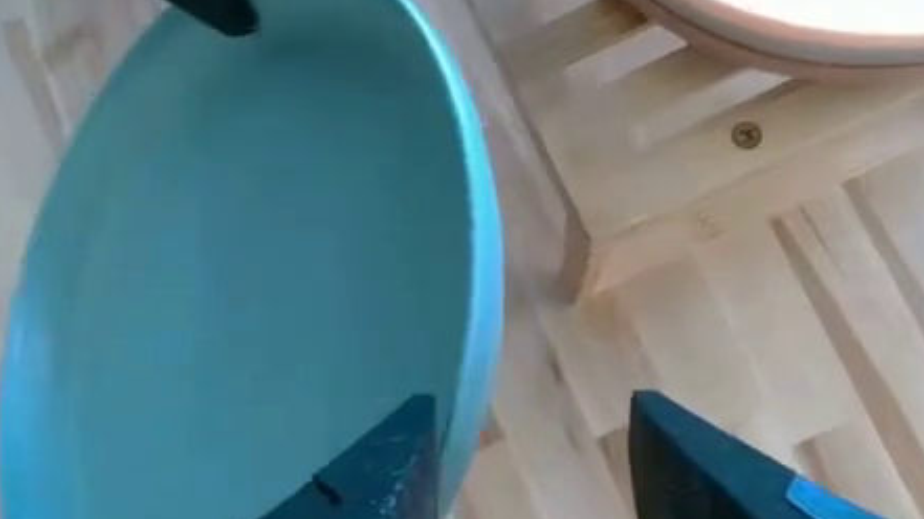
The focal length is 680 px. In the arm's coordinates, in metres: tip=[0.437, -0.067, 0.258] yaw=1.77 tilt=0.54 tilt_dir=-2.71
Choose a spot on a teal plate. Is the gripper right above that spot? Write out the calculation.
Teal plate: pixel (260, 287)
Spot straight below the gripper: (561, 419)
Gap right in the picture ≈ -0.077 m
Gap up in the picture ≈ 0.035 m
Picture right, in the arm's axes = (cos(yaw), sin(yaw)) = (cos(1.77), sin(1.77)) = (-0.198, 0.980)
Picture up, in the arm's axes = (-sin(yaw), cos(yaw)) = (-0.980, -0.198)
Move = gap right × picture right + gap up × picture up = -0.077 × (-0.198, 0.980) + 0.035 × (-0.980, -0.198) = (-0.019, -0.082) m
New position = tip + move = (0.437, -0.067) + (-0.019, -0.082) = (0.418, -0.149) m
Distance to move = √((-0.019)² + (-0.082)²) = 0.084 m
Lined up (within 0.02 m)? 0.084 ≥ 0.02, so no
